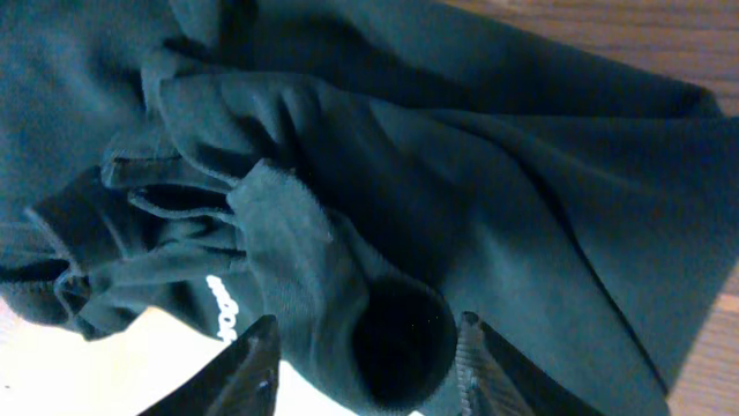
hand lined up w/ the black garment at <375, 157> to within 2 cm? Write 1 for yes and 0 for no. 0
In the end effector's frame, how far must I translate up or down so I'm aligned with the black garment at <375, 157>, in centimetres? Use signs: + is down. -3.3
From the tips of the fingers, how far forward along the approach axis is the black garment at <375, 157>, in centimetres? 5.0
